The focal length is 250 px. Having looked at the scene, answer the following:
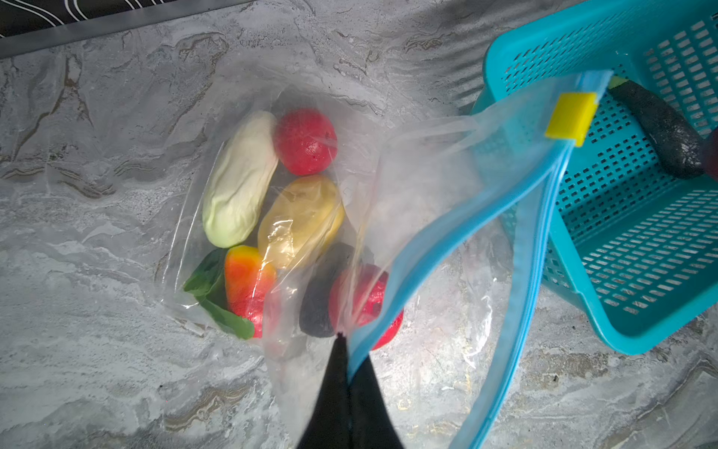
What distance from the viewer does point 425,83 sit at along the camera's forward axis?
30.9 centimetres

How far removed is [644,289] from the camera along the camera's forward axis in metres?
0.230

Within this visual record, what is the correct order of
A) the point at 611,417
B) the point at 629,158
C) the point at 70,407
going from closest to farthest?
the point at 70,407, the point at 611,417, the point at 629,158

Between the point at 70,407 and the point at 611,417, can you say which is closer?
the point at 70,407

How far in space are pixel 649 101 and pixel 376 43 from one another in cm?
35.4

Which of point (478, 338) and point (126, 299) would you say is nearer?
point (126, 299)

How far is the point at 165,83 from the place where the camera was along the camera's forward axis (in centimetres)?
26.8

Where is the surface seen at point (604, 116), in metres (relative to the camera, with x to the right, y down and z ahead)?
(0.340, -0.117, 0.337)

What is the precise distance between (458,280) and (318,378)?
0.602 ft

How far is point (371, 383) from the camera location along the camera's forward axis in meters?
0.071

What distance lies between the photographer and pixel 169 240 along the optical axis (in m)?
0.255

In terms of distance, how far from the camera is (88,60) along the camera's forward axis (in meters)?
0.260

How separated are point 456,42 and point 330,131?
0.713 ft

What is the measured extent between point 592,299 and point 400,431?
0.220 metres

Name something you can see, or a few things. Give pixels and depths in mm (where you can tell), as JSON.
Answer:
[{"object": "clear zip-top bag", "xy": [427, 171]}, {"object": "light-blue zipper", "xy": [447, 240]}, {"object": "red fruit", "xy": [305, 141], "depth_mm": 229}, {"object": "yellow potato", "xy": [299, 217], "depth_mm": 230}]

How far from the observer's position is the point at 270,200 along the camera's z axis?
0.810 feet

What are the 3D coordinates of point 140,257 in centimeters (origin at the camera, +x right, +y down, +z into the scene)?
(-21.1, 4.5, 25.0)

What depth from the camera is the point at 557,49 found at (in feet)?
0.829
